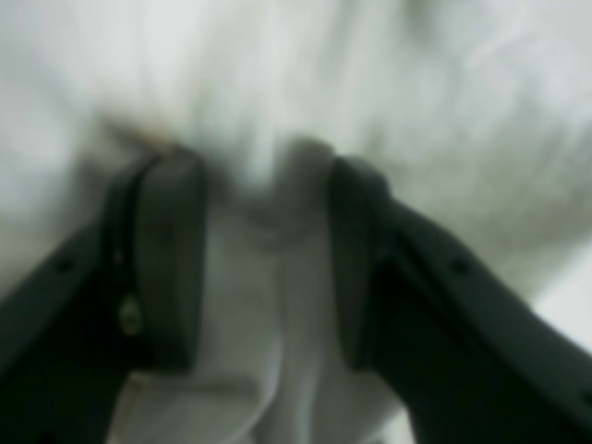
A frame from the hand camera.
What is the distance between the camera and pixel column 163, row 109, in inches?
approx. 4.3 in
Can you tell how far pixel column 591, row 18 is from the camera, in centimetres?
approx. 11.4 cm
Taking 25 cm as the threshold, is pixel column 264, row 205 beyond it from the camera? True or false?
false
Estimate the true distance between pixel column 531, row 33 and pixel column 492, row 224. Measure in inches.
approx. 1.7 in
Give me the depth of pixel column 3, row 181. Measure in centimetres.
approx. 11.1 cm
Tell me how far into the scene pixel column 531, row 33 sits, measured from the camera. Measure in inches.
approx. 4.4 in
